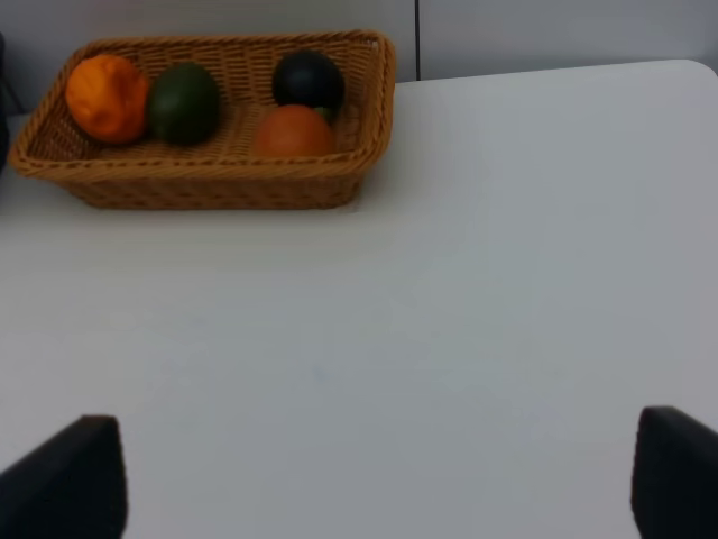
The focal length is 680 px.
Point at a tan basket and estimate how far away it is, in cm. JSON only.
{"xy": [148, 174], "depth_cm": 49.7}
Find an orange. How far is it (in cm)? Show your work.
Pixel: (293, 131)
Edges: (257, 130), (331, 130)
Apparent size = 331 - 257 = 74 px
True size ≈ 6.1 cm
Depth = focal length × true size / apparent size = 680 × 6.1 / 74 = 56.1 cm
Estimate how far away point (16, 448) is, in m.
0.42
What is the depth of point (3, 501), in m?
0.08
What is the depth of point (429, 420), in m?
0.42
